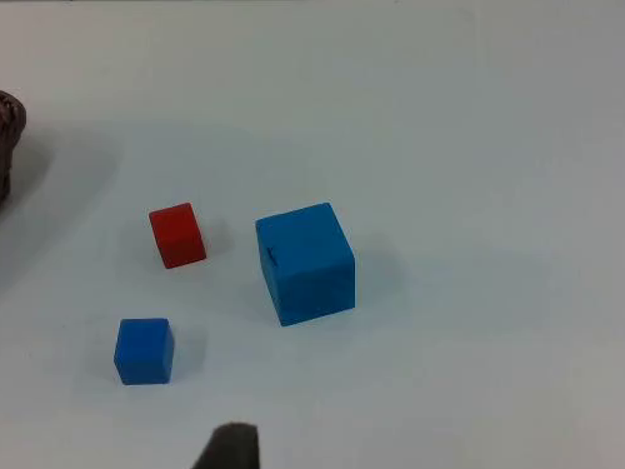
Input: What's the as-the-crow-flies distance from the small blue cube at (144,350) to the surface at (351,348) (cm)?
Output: About 12.3 centimeters.
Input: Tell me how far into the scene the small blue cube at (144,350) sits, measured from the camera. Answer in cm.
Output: Around 43.0 centimeters.
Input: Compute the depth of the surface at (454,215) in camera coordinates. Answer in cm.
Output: Estimated at 52.8 centimeters.
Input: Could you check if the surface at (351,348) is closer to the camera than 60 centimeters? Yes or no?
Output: yes
